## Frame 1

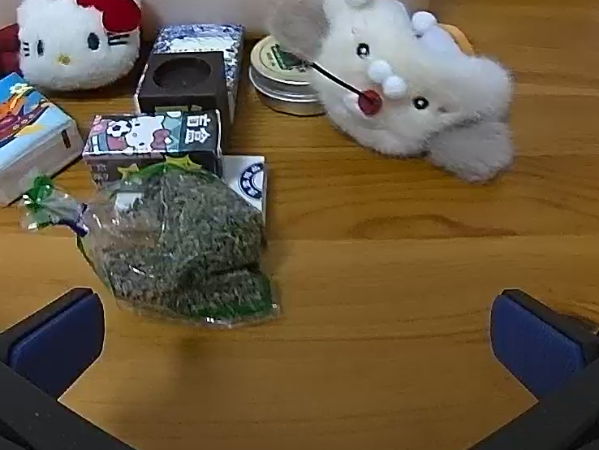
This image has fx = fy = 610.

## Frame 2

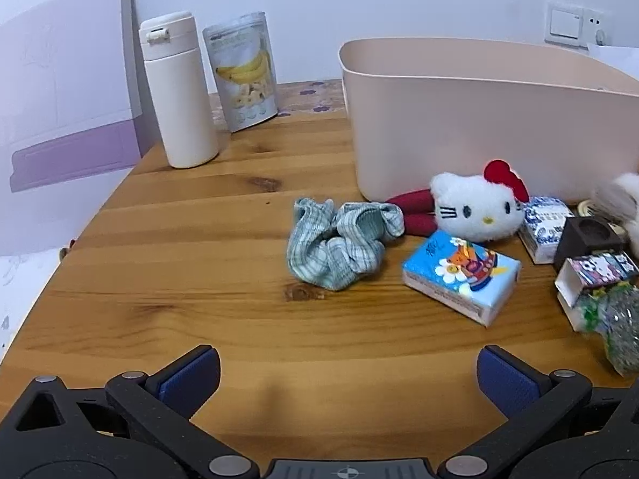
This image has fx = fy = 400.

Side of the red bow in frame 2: right.
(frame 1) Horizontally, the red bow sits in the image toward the left.
